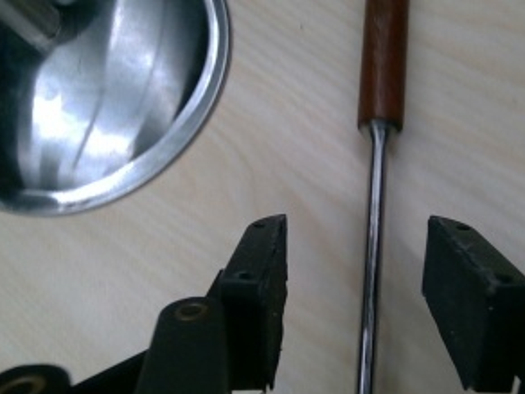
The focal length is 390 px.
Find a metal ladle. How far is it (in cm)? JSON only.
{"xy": [81, 80], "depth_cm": 17.1}
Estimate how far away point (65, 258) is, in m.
0.162
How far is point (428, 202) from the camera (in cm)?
15.5
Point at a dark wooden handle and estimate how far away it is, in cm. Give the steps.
Pixel: (385, 26)
Edge pixels: (362, 62), (405, 64)
Apparent size = √((405 - 362)² + (64 - 62)²) = 43 px
True size ≈ 1.7 cm
Distance from the camera = focal length · true size / apparent size = 390 · 1.7 / 43 = 15.4 cm
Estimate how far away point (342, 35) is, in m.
0.173
